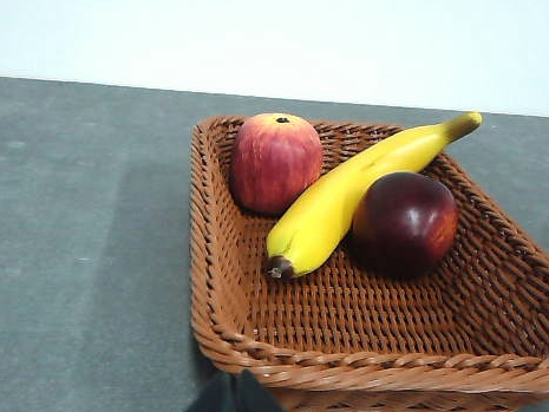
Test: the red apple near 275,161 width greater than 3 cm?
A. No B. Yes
B
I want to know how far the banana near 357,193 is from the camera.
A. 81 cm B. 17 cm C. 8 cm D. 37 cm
D
